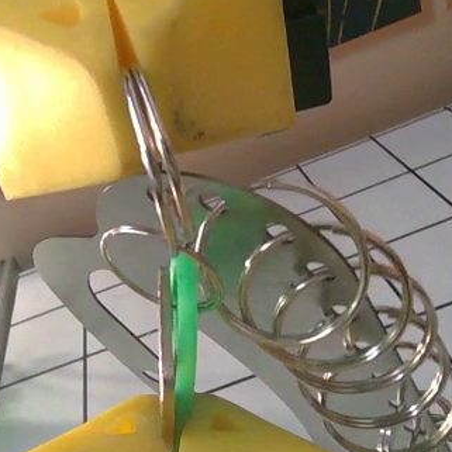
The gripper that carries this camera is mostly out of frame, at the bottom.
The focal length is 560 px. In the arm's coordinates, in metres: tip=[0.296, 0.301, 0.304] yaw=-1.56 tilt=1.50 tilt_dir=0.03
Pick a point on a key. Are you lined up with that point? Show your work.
Key: pixel (186, 317)
Going straight down, the gripper lands: below the picture
Gap right in the picture ≈ 0.009 m
Gap up in the picture ≈ 0.001 m
Picture right, in the arm's axes = (cos(yaw), sin(yaw)) = (cos(-1.56), sin(-1.56)) = (0.011, -1.000)
Picture up, in the arm's axes = (-sin(yaw), cos(yaw)) = (1.000, 0.011)
Move = gap right × picture right + gap up × picture up = 0.009 × (0.011, -1.000) + 0.001 × (1.000, 0.011) = (0.001, -0.009) m
Goal = tip + move = (0.296, 0.301) + (0.001, -0.009) = (0.297, 0.292) m
Length of the move = √(0.001² + (-0.009)²) = 0.009 m
Lined up (within 0.02 m)? 0.009 < 0.02, so yes
